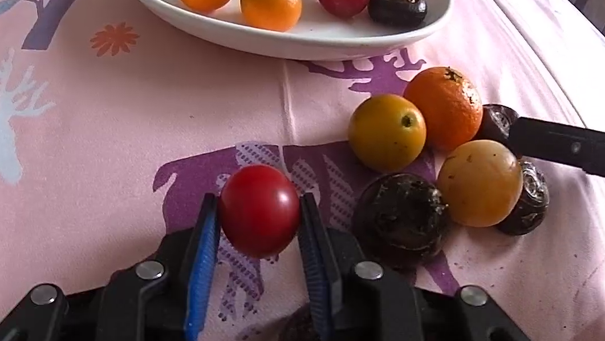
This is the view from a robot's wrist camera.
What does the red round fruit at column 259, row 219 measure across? 1.0 inches
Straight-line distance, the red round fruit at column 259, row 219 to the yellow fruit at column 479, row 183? 3.7 inches
